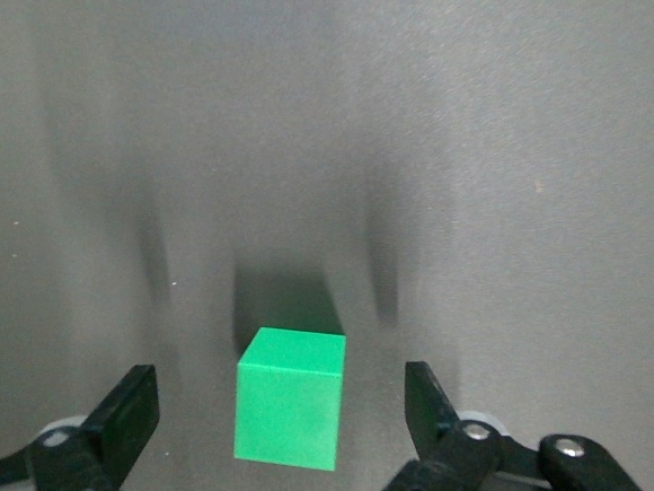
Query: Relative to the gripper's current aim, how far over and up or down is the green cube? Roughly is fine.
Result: 0 centimetres to the right; 2 centimetres up
